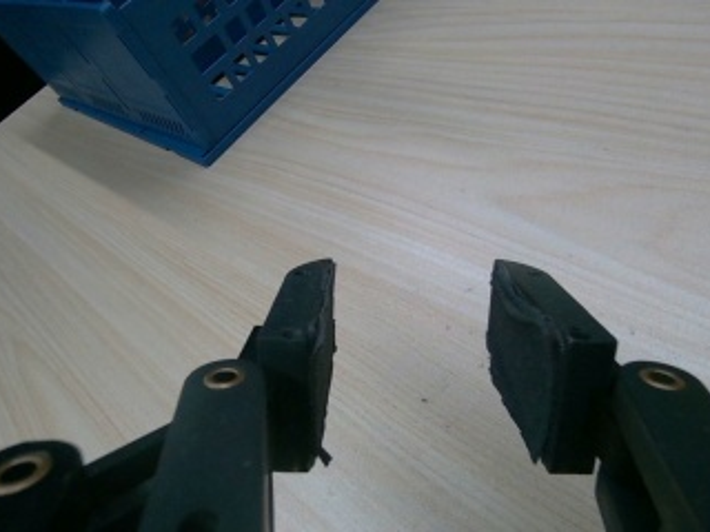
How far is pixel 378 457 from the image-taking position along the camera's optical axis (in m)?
0.153

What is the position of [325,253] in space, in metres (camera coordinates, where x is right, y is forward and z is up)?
(-0.013, 0.214, 0.005)

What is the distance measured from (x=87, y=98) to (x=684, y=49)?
1.275ft

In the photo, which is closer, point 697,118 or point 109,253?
point 697,118

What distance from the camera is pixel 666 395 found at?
2.54 inches

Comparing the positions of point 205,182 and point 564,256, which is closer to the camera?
point 564,256

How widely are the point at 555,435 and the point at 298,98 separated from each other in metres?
0.268

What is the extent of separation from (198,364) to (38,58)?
30.7cm

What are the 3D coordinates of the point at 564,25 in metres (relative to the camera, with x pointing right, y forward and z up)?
(0.110, 0.248, 0.126)

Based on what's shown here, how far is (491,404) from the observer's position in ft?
0.493

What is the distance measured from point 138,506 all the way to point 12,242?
32.6 centimetres

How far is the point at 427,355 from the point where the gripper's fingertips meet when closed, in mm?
63

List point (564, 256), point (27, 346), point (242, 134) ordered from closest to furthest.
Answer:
point (564, 256), point (27, 346), point (242, 134)

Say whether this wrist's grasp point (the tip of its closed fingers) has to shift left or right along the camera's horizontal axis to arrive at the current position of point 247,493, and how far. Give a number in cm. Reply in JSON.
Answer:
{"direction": "left", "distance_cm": 2.4}

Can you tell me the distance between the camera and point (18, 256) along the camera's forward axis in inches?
12.10

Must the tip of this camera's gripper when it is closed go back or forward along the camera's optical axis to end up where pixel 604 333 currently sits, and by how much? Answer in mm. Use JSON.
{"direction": "back", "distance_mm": 41}

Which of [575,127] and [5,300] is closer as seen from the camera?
[575,127]

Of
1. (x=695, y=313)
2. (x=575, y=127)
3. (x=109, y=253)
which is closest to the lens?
(x=695, y=313)

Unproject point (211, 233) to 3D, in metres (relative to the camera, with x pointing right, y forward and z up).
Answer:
(-0.073, 0.251, 0.017)

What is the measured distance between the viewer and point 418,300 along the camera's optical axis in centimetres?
18.3

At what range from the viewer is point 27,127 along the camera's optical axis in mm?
436

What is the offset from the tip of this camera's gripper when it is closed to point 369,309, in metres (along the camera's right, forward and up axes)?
(-0.007, 0.076, -0.010)

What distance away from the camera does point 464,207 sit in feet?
0.658

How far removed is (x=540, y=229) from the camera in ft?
0.594

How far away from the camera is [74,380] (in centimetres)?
22.4

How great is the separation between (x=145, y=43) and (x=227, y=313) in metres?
0.144

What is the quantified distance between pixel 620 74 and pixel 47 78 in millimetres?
422
